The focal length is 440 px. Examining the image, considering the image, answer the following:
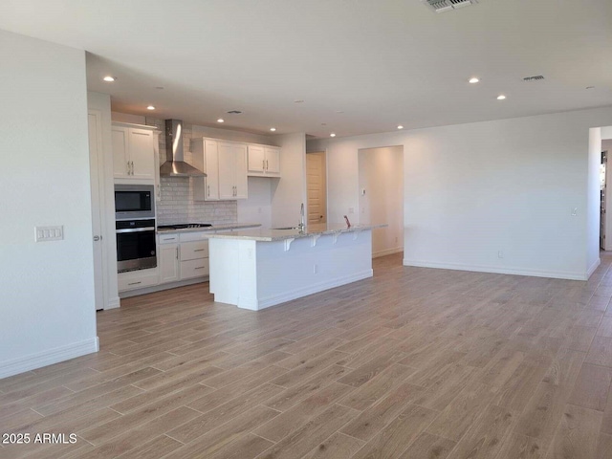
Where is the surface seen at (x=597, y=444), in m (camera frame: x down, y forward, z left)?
(1.18, 2.42, -1.60)

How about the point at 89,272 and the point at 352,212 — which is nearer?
the point at 89,272

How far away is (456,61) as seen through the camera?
4.25m

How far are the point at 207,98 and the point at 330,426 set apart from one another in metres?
4.35

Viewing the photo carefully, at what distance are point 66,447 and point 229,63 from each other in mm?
3366

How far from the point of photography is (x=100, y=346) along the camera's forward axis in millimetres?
4172

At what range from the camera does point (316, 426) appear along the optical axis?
2.64 metres

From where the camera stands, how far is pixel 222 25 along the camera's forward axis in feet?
10.8

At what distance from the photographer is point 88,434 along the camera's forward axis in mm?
2582

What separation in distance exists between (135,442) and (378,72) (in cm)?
391

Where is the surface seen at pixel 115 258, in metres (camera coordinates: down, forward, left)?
(0.37, 5.62, 2.43)

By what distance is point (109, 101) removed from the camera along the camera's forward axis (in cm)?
543

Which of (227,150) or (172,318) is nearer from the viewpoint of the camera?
(172,318)

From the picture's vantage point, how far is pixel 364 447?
2.43 metres

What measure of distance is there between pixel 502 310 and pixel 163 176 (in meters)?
5.43

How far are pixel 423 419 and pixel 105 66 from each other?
162 inches

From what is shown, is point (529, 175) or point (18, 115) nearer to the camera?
point (18, 115)

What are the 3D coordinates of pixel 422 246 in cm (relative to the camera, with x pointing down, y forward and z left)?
(33, 867, -228)

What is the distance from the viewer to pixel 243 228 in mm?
7895

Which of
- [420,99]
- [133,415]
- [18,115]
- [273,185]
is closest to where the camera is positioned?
[133,415]

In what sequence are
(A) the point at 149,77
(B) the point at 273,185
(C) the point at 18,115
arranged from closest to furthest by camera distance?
(C) the point at 18,115 → (A) the point at 149,77 → (B) the point at 273,185

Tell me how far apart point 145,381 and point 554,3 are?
3.97 meters

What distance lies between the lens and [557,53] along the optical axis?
13.3 ft
